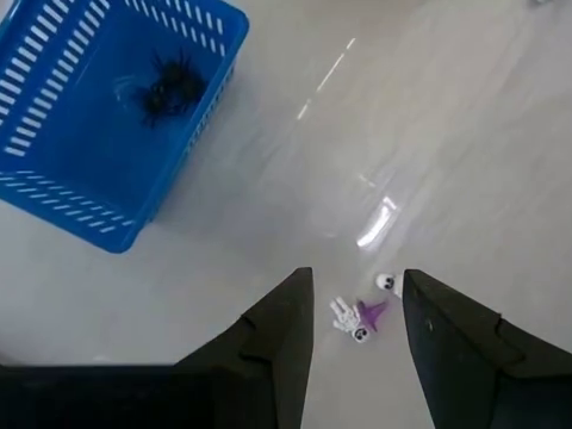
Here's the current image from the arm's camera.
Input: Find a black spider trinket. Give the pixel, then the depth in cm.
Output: <163, 87>, 27.2 centimetres
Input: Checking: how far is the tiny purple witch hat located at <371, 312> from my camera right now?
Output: 27.1 centimetres.
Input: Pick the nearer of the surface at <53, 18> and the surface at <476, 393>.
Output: The surface at <476, 393> is the nearer one.
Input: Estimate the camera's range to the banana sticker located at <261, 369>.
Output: I can't see the banana sticker here.
